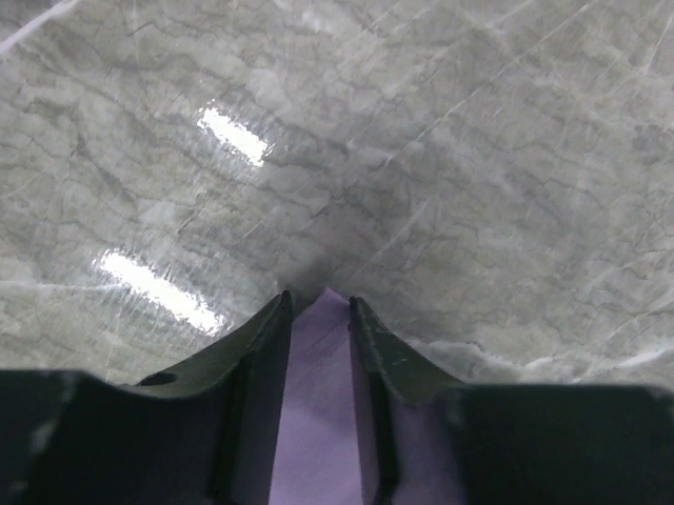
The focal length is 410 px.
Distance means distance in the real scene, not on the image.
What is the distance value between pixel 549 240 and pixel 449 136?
0.183 feet

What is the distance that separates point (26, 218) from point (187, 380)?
11.0 cm

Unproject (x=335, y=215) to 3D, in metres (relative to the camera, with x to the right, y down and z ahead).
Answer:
(0.000, -0.014, 0.148)

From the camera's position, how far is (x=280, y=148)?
5.59 inches

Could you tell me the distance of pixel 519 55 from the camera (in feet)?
0.465

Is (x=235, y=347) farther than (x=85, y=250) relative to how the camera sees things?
No

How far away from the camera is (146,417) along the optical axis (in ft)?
0.145

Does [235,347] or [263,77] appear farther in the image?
[263,77]

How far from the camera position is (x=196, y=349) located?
6.05 inches

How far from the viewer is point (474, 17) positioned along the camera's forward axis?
0.454ft

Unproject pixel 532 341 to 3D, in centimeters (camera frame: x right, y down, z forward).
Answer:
(7.9, 3.4, 16.4)

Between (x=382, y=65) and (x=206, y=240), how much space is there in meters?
0.086

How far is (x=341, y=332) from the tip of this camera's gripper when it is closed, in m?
0.016

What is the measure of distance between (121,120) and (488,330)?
15.3 centimetres

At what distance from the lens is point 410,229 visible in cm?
15.1

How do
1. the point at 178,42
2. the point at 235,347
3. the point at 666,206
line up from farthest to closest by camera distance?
the point at 666,206 → the point at 178,42 → the point at 235,347

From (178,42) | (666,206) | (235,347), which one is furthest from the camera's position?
(666,206)

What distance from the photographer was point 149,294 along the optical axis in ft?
0.486

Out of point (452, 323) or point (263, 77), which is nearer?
point (263, 77)

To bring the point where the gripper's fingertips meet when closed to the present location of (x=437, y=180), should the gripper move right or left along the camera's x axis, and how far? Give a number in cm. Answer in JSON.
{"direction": "right", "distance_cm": 4.3}

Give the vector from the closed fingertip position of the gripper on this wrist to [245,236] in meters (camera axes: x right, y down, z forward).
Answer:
(-0.026, -0.024, -0.002)

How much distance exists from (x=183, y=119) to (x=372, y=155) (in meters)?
0.065

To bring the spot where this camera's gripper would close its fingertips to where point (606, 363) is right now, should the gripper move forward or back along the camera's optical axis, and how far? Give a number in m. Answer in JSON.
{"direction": "forward", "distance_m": 0.019}

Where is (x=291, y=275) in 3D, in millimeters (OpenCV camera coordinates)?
(-16, 7, 151)

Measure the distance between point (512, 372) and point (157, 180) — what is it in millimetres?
154

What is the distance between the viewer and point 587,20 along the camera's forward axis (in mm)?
141

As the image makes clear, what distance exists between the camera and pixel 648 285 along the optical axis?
0.534 feet
